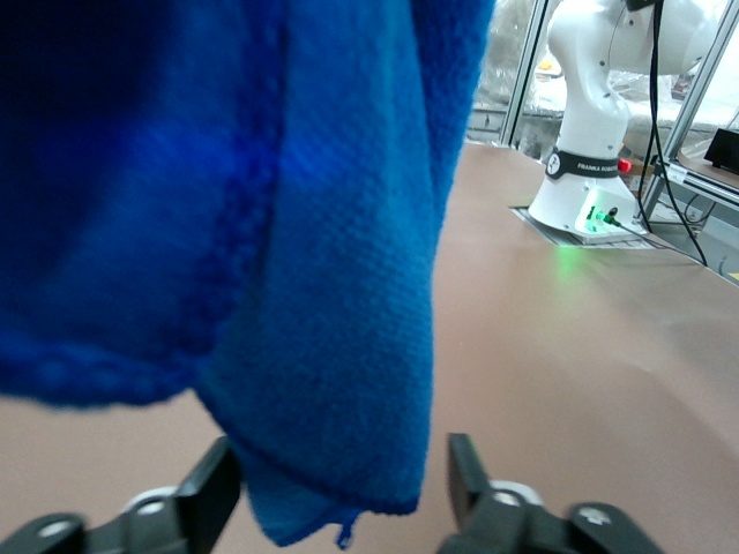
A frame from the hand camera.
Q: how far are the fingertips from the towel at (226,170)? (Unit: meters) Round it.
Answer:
0.13 m
